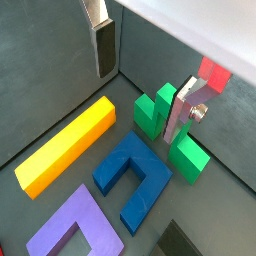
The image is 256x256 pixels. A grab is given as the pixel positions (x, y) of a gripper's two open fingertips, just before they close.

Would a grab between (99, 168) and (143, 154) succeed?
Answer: No

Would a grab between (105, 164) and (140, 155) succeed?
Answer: No

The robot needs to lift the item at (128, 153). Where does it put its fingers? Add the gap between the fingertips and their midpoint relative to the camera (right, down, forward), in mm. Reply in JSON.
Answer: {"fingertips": [[135, 185], [158, 212]], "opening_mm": 52, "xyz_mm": [37, 90, 272]}

